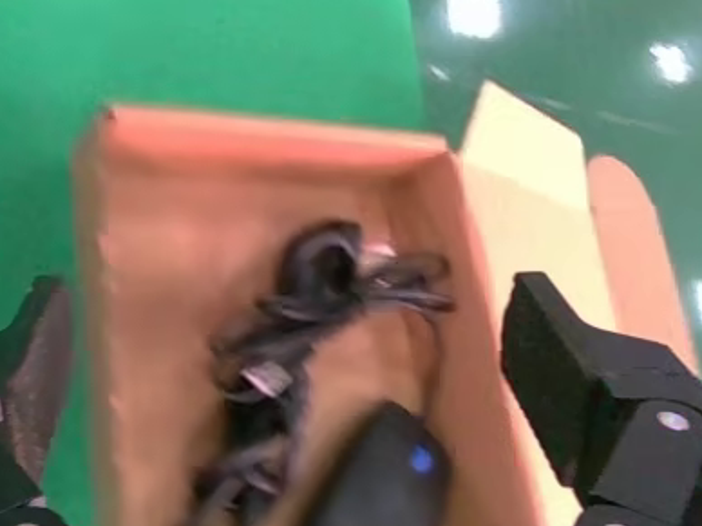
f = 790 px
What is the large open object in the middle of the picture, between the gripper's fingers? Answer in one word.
Box
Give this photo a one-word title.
Unpacking
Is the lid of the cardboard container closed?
No, it's open.
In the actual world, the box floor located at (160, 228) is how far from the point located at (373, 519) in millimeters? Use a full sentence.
The vector from the box floor located at (160, 228) to the point located at (373, 519) has a length of 153 mm.
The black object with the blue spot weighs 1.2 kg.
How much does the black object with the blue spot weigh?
It weighs 1.2 kg.
